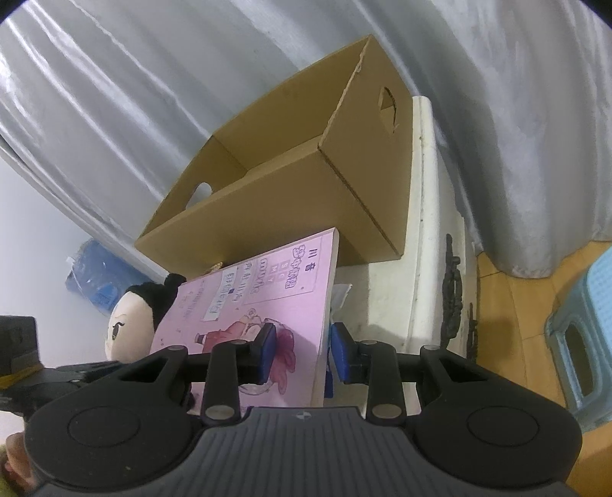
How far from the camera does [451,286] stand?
0.869 ft

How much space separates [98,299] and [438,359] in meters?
1.065

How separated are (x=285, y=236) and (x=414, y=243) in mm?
105

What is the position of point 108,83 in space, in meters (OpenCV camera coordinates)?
(-0.411, -0.371, 0.388)

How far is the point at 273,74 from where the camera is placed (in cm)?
38.3

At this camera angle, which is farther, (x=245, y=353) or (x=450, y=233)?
(x=450, y=233)

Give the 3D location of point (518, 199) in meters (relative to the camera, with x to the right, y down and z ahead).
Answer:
(0.400, -0.121, 0.417)

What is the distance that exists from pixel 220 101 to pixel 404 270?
18.06 inches

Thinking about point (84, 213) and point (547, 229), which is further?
point (84, 213)

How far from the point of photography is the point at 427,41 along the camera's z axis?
29.9 centimetres

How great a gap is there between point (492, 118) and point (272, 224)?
1.278ft

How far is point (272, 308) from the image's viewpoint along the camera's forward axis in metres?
0.165

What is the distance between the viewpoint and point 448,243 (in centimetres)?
28.2

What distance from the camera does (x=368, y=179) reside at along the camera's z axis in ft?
0.618

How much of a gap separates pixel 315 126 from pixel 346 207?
0.287m

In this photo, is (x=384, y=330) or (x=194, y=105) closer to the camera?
(x=384, y=330)

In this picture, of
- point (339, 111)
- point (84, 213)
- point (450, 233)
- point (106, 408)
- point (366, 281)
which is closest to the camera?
point (106, 408)

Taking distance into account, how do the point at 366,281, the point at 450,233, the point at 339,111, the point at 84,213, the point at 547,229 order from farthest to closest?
the point at 84,213
the point at 547,229
the point at 450,233
the point at 366,281
the point at 339,111

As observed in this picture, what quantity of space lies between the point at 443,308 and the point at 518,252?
46.1 cm

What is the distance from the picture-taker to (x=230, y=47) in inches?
14.15

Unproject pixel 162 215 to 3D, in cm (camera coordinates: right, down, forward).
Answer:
(-22.8, -7.5, 39.9)

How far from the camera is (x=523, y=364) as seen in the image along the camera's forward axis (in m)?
0.496

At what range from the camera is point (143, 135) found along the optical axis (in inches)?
18.34
